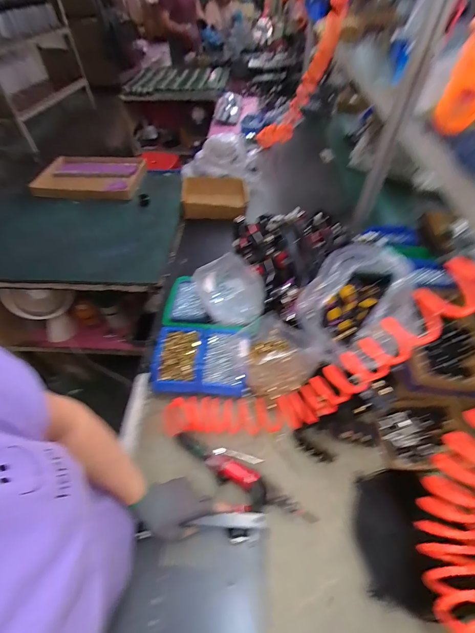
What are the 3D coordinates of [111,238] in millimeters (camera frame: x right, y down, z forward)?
(-496, -307, 1125)

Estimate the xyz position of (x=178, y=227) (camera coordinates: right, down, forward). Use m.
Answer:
(-0.213, -0.320, 1.032)

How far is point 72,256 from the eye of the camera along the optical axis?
3.514 feet

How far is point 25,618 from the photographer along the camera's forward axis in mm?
186

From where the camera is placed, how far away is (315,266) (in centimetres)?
80.9

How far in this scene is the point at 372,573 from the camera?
471 mm

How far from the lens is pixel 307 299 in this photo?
680 mm

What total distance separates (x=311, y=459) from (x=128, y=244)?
899mm

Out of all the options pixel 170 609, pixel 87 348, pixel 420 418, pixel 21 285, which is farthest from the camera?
pixel 87 348

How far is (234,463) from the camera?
21.82 inches

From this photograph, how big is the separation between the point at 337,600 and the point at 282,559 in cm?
9.8

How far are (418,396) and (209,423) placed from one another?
0.473m

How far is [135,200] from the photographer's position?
3.912 feet

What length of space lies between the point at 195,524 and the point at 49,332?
3.511 ft

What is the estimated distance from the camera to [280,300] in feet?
2.599

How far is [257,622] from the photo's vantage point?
0.460 m

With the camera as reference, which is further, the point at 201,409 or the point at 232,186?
the point at 232,186

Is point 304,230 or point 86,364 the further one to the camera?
point 86,364

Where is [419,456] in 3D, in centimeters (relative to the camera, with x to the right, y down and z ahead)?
(37.0, 28.5, 58.2)

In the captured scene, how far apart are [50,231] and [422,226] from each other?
4.810 feet

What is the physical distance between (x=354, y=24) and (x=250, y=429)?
2236 mm

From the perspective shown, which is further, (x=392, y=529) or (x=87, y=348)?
(x=87, y=348)

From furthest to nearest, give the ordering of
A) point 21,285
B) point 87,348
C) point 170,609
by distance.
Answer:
point 87,348 → point 21,285 → point 170,609
